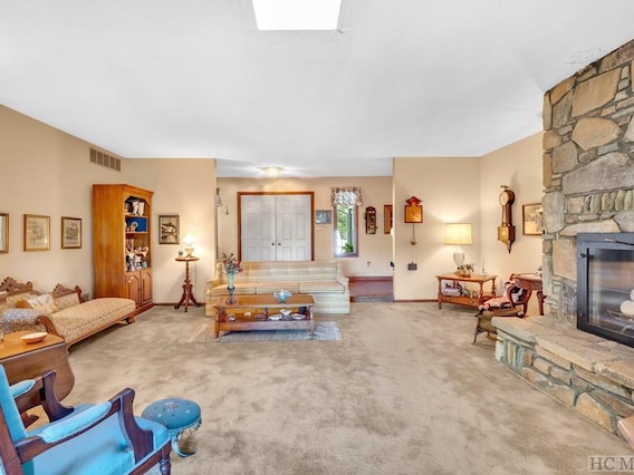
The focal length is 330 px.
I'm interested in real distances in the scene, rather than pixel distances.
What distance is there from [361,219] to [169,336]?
17.5 ft

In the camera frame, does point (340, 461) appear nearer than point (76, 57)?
Yes

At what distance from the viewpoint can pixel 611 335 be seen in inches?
101

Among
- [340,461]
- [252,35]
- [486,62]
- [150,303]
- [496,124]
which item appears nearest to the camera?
[340,461]

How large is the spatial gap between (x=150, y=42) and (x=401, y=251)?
4757 mm

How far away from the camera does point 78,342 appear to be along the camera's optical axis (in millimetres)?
3705

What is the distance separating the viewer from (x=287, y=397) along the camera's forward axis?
2.53 meters

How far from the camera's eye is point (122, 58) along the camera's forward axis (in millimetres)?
2468

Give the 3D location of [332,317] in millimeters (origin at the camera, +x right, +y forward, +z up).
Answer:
(216, 4963, -1193)

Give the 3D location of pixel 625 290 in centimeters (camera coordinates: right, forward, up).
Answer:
(227, 254, -39)

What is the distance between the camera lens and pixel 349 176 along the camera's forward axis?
317 inches

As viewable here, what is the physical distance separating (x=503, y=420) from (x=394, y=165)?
14.4ft

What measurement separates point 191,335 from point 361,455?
2.81 metres

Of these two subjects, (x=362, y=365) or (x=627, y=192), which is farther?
(x=362, y=365)

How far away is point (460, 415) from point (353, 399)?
0.74 m

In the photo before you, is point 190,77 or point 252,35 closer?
point 252,35

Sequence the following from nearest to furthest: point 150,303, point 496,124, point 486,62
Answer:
point 486,62 < point 496,124 < point 150,303

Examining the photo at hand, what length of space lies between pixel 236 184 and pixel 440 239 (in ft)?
15.5

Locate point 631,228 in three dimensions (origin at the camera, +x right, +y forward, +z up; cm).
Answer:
(220, 242, 7)

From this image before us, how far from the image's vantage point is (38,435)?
40.9 inches

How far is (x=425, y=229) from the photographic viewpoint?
592cm

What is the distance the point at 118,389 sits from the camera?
260 centimetres

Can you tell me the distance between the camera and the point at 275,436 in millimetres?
2045
